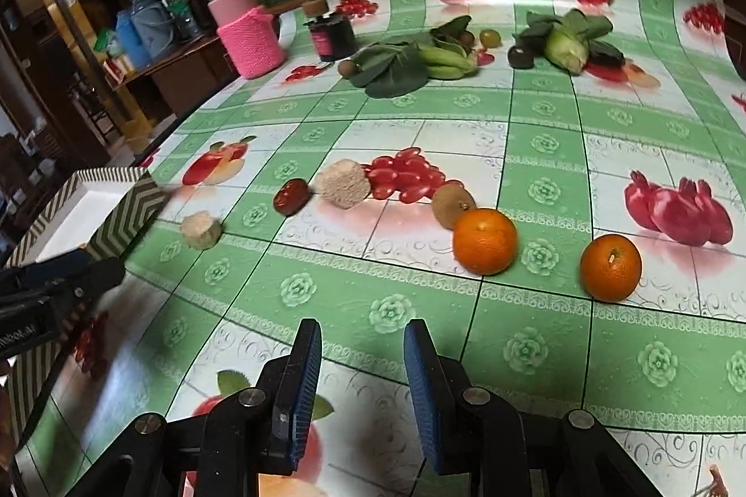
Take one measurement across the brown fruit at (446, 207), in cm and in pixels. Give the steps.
Real size ~ 2.3 cm
Endpoints: (435, 218), (465, 190)
Apparent size = sqrt((465 - 435)**2 + (218 - 190)**2) = 41 px
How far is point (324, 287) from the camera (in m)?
0.193
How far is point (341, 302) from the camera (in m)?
0.183
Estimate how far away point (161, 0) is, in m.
1.154
